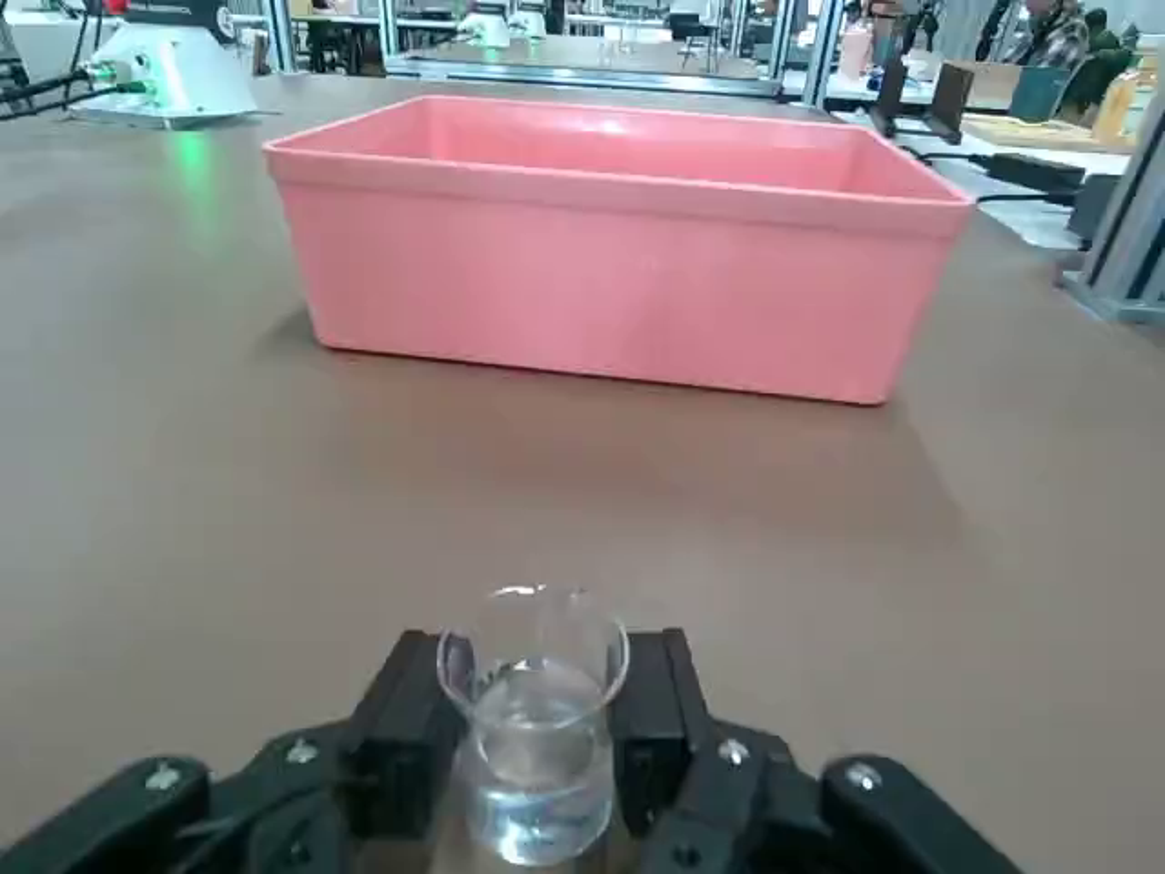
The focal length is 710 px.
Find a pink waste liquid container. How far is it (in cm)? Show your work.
Location: (610, 246)
Opposite edges: (284, 205), (939, 273)
Size in the image = sqrt((939 - 284)^2 + (273 - 205)^2) = 659 px
Actual size ≈ 29.9 cm
Depth = focal length * actual size / size in the image = 710 * 29.9 / 659 = 32.2 cm
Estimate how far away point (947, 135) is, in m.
1.20
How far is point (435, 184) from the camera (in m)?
0.31
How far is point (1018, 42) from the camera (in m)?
2.60
